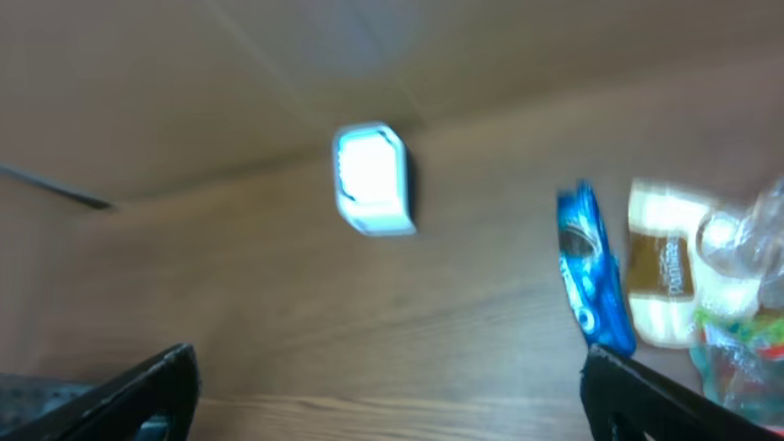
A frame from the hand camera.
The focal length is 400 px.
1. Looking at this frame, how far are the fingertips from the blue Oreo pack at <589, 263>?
approximately 394 mm
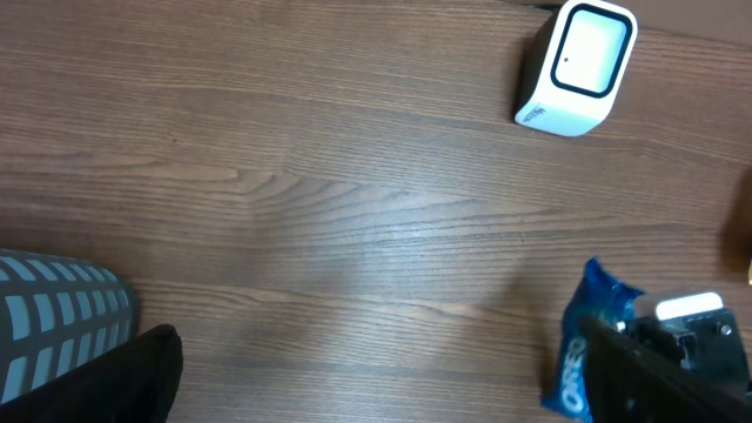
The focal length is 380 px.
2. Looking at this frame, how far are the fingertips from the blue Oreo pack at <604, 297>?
approximately 306 mm
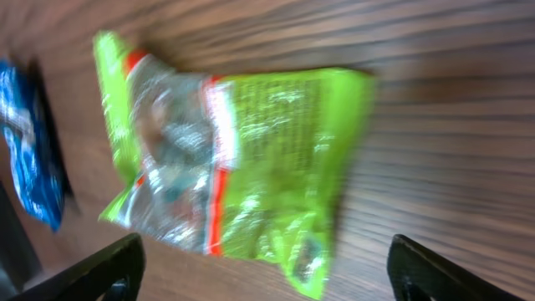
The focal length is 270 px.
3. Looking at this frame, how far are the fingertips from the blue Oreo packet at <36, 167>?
approximately 304 mm
